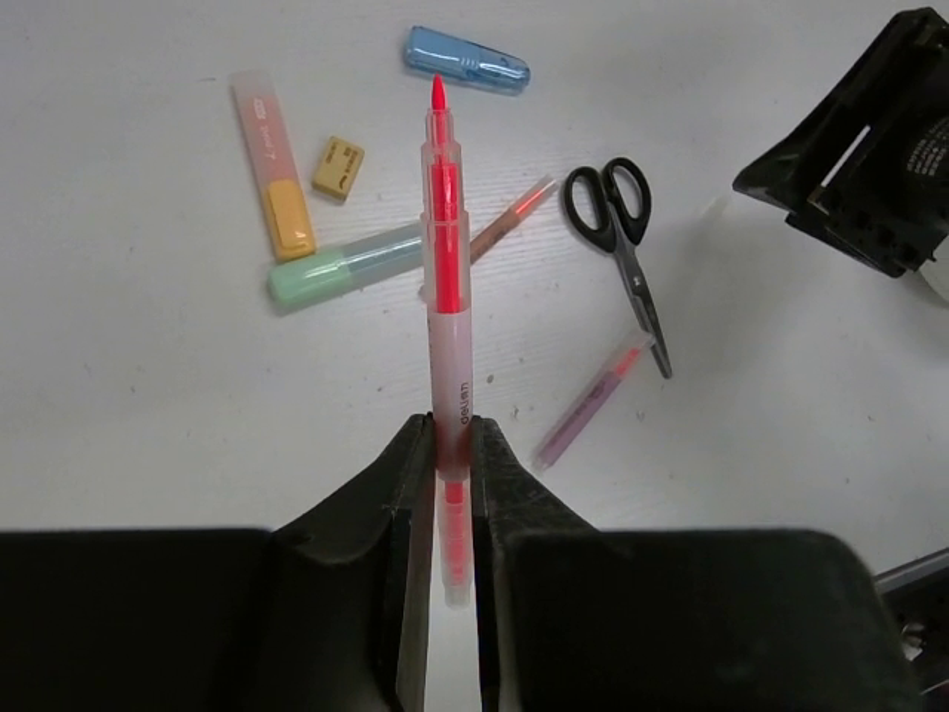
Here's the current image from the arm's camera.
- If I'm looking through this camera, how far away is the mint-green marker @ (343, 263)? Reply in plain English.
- From where the picture was taken, the mint-green marker @ (343, 263) is about 34.2cm away.
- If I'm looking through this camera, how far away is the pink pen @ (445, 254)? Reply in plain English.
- From where the picture was taken, the pink pen @ (445, 254) is about 12.1cm away.
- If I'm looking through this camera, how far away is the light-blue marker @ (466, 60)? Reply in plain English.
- From where the picture was taken, the light-blue marker @ (466, 60) is about 37.9cm away.
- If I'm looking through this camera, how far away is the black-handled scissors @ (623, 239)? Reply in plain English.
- From where the picture was taken, the black-handled scissors @ (623, 239) is about 40.3cm away.
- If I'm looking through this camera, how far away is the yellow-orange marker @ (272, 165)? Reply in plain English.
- From where the picture was taken, the yellow-orange marker @ (272, 165) is about 34.6cm away.
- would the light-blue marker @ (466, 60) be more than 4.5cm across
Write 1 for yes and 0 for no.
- 0
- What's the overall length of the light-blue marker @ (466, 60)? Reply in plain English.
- Tip to tip, the light-blue marker @ (466, 60) measures about 8.7cm.
